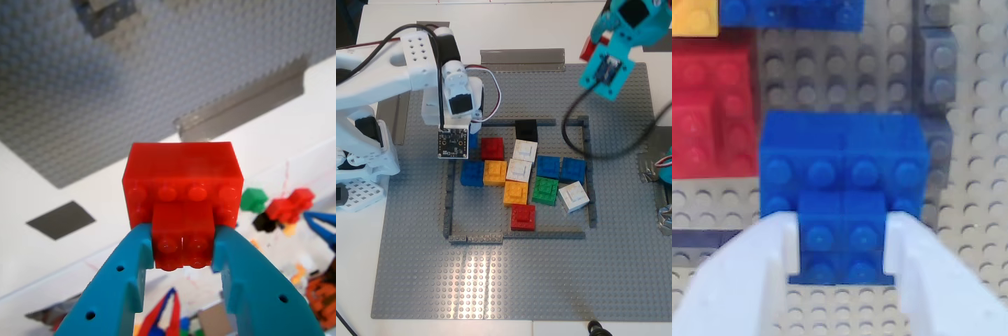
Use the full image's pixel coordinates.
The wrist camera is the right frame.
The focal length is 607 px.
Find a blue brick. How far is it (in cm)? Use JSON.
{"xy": [838, 159], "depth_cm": 11.9}
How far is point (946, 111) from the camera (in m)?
0.164
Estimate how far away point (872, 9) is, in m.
0.152
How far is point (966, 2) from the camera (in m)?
0.151
